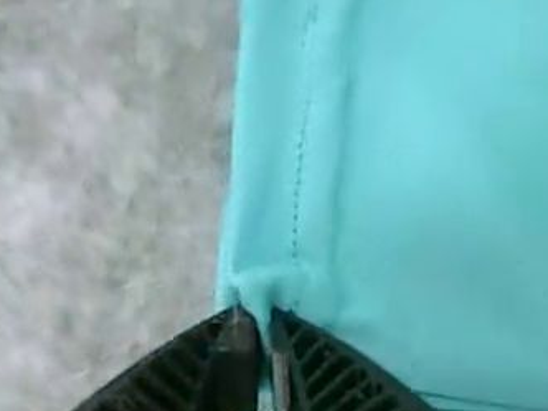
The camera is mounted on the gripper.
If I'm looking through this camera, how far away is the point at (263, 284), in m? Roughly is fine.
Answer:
0.13
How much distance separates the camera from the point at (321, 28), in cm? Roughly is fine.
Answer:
12
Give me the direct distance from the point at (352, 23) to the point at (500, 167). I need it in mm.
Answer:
35
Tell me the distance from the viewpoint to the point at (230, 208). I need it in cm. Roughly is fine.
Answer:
13
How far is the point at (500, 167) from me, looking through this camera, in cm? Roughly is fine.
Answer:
13
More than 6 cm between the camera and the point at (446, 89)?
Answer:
yes
